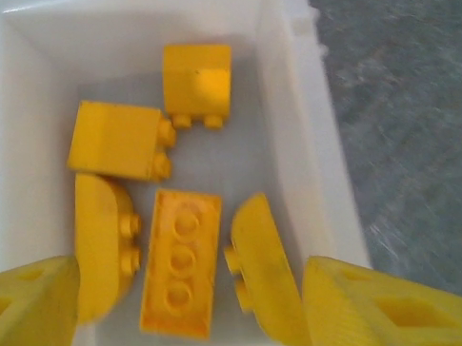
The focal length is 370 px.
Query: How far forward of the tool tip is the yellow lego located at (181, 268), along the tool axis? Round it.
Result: About 6 centimetres.
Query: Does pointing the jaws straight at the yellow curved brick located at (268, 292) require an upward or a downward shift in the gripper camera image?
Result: Down.
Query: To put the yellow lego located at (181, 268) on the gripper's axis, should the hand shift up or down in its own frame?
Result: Down.
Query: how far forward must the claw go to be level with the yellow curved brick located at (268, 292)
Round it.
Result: About 4 centimetres.
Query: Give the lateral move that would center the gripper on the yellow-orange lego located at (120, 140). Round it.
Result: Left by 3 centimetres.
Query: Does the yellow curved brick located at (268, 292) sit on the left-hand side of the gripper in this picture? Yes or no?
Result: No.
